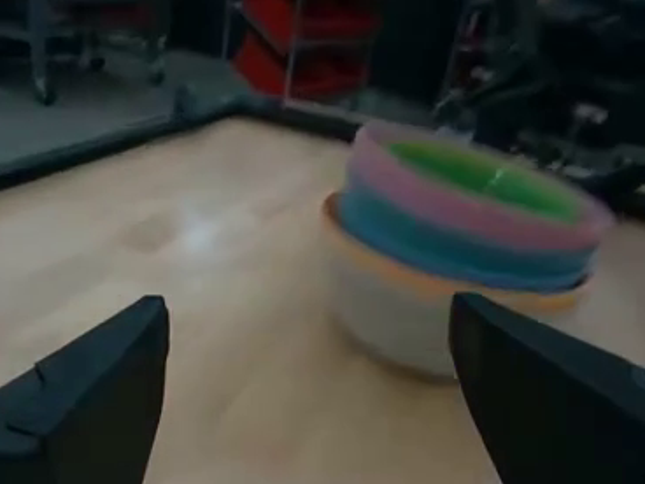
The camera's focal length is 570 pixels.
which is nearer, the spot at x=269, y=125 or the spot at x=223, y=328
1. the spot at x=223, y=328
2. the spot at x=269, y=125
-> 1.
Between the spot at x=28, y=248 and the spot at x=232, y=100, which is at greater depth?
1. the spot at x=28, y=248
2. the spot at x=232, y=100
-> 2.
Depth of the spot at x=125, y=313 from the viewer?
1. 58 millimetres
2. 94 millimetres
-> 2.
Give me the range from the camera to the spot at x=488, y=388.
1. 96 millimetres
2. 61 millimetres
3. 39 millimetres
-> 1.
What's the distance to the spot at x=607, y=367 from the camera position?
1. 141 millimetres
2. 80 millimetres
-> 2.
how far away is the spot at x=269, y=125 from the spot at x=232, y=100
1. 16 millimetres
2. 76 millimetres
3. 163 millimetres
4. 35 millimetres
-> 2.
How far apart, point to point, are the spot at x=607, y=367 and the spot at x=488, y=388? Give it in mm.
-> 21 millimetres
